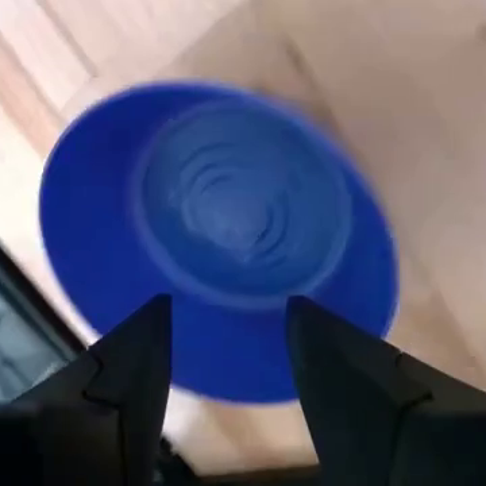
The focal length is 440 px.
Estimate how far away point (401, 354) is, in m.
0.074
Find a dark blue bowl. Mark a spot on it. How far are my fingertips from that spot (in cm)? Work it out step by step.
Where the fingertips would meet: at (237, 319), depth: about 10.9 cm
Dark blue bowl: at (208, 203), depth: about 16.8 cm
Forward = object depth - fingertip depth = 16.8 - 10.9 = 5.9 cm
Right of the fingertips: about -0.5 cm
Down from the fingertips: about -3.4 cm
Straight-line distance = sqrt(forward^2 + right^2 + down^2) = sqrt(5.9^2 + (-0.5)^2 + (-3.4)^2) = 6.8 cm
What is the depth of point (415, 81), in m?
0.127
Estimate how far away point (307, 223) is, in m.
0.159
